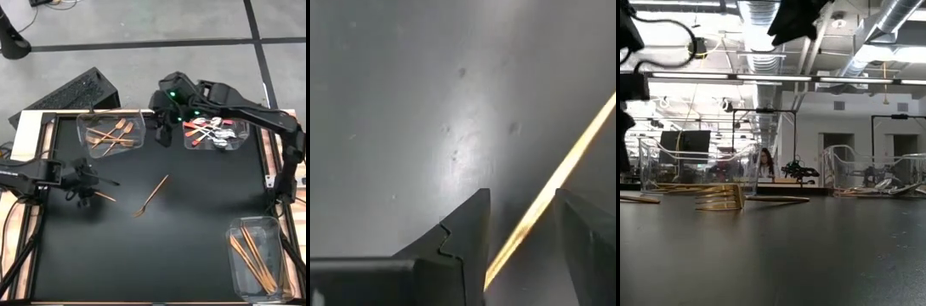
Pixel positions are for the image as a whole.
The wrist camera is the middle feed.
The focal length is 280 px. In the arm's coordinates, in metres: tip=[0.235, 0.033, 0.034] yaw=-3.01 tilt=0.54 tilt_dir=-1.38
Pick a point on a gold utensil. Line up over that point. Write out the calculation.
Gold utensil: at (559, 181)
Where the gripper would land: (519, 203)
Gap right in the picture ≈ 0.022 m
Gap up in the picture ≈ 0.011 m
Picture right, in the arm's axes = (cos(yaw), sin(yaw)) = (cos(-3.01), sin(-3.01)) = (-0.991, -0.131)
Picture up, in the arm's axes = (-sin(yaw), cos(yaw)) = (0.131, -0.991)
Move = gap right · picture right + gap up · picture up = 0.022 · (-0.991, -0.131) + 0.011 · (0.131, -0.991) = (-0.020, -0.014) m
Target = tip + move = (0.235, 0.033) + (-0.020, -0.014) = (0.215, 0.019) m
Length of the move = √((-0.020)² + (-0.014)²) = 0.024 m
Lined up to begin with (within 0.02 m)? 0.024 ≥ 0.02, so no
